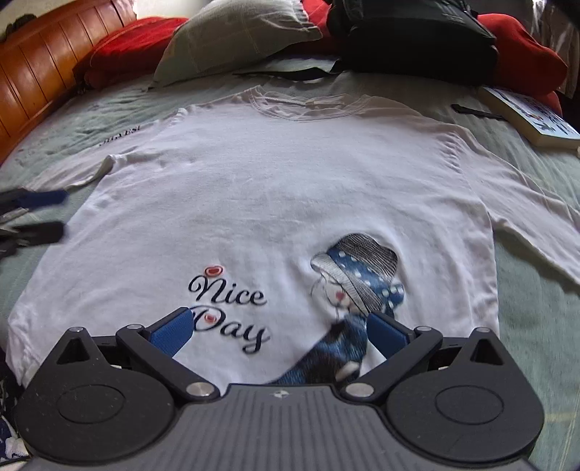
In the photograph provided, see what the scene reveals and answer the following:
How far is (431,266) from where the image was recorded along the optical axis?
0.582 feet

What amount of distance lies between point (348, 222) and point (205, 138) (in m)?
0.226

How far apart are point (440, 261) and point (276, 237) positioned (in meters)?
0.130

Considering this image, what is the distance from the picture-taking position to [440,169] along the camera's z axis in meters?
0.237

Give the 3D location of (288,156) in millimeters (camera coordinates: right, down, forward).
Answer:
(8, -97, 274)

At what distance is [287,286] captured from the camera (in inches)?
7.35

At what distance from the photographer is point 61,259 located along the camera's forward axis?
0.763 feet

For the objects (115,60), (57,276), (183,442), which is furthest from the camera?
(115,60)

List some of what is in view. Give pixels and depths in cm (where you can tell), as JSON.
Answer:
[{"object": "pale green bedspread", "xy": [536, 326]}, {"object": "black bag", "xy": [409, 36], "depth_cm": 31.3}, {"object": "paperback book", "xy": [533, 120]}, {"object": "grey pillow", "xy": [232, 36], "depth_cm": 46.8}, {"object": "wooden headboard", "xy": [39, 83]}]

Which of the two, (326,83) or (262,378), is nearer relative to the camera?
(262,378)

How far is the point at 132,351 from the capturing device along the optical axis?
7.0 centimetres

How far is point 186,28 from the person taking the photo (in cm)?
51.1

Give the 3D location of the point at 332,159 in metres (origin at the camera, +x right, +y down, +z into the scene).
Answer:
(0.053, -0.090, 0.262)

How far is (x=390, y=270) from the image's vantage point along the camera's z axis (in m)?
0.181

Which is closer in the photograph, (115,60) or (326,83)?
(326,83)

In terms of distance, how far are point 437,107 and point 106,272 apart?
19.31 inches

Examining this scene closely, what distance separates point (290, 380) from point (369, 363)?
5.0cm

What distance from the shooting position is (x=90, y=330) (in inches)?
7.12
